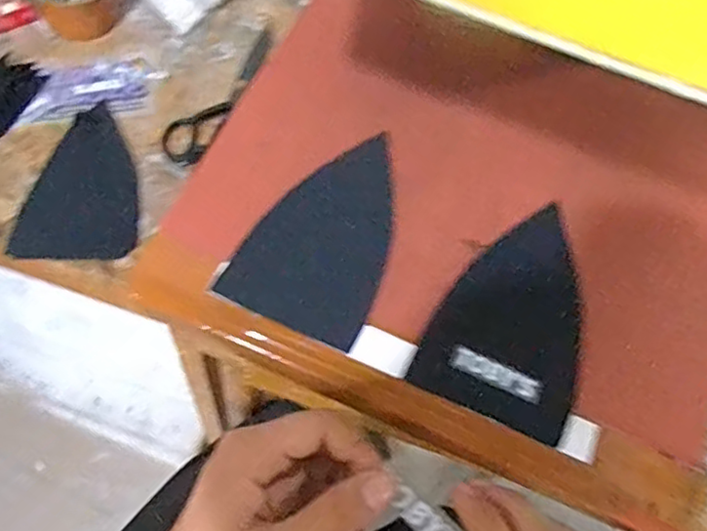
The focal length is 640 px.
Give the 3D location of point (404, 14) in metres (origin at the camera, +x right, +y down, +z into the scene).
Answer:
(0.040, -0.203, 0.522)

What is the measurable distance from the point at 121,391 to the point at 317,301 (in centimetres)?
89.3

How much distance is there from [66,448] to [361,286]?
3.335ft

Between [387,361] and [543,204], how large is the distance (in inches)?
6.60

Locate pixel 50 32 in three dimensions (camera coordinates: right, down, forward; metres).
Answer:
(-0.346, -0.265, 0.707)

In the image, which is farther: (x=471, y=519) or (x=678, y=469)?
(x=678, y=469)

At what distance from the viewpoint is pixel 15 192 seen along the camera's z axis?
60.8 cm

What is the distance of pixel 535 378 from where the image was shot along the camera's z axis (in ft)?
1.37

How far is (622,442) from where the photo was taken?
40.3 cm

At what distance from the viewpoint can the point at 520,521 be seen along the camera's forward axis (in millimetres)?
269

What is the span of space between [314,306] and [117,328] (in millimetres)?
848

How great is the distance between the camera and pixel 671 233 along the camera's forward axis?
468 mm

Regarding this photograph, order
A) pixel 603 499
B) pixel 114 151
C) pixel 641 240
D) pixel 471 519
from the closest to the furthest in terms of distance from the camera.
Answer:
1. pixel 471 519
2. pixel 603 499
3. pixel 641 240
4. pixel 114 151

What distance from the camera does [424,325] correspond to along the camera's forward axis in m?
0.43

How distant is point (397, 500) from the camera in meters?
0.30

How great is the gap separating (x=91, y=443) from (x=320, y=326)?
98.2 centimetres

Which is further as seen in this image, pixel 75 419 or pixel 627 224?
pixel 75 419

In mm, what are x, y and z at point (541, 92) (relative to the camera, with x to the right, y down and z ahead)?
(141, -131, 498)

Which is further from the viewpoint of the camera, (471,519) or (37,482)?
(37,482)

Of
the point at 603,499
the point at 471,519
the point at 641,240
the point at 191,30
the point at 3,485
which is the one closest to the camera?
the point at 471,519

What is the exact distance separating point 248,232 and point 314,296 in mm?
67

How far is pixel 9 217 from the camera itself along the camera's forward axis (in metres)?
0.59
